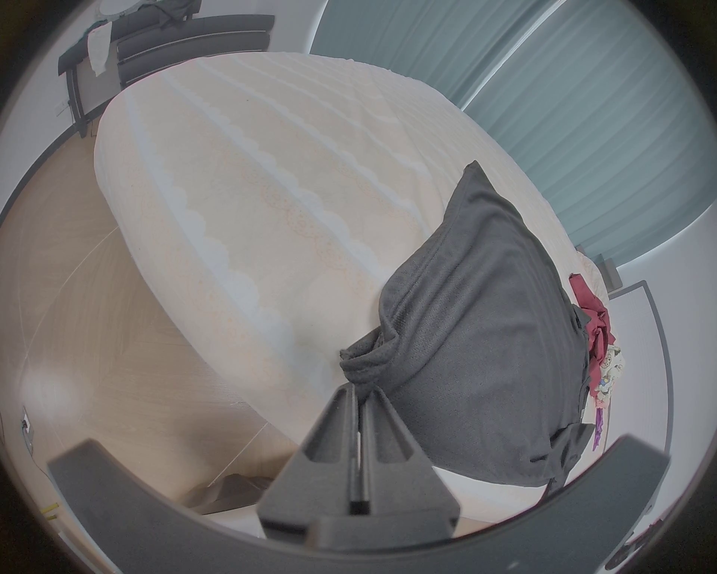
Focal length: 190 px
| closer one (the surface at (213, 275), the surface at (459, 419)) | surface at (213, 275) |
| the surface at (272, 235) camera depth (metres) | 0.118 |
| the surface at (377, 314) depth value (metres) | 0.129 |
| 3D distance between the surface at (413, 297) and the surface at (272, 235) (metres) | 0.106 |
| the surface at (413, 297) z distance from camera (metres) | 0.138 |
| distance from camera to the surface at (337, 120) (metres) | 0.205 |
